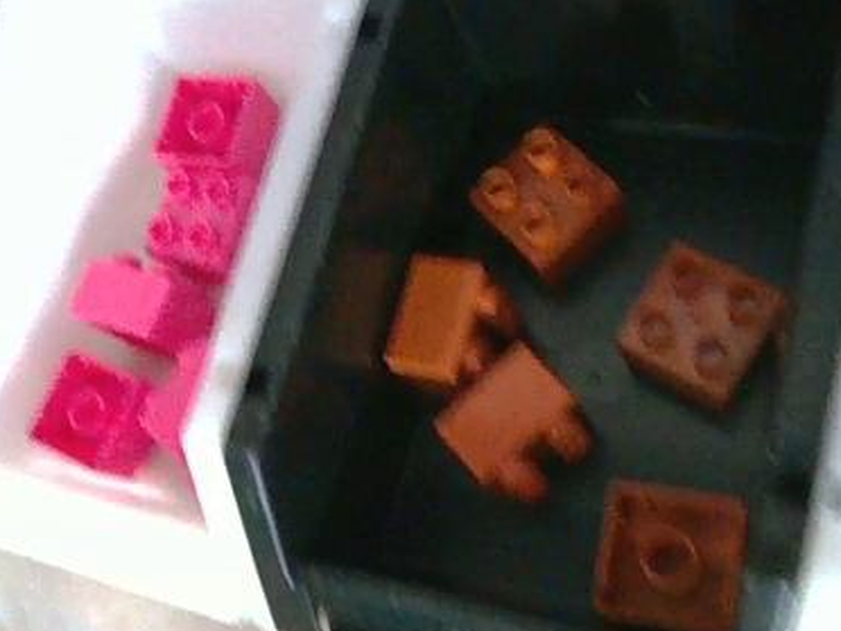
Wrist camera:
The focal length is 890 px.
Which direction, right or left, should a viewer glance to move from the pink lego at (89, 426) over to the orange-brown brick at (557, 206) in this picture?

Right

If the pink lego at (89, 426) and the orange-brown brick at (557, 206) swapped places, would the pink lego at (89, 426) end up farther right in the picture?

Yes

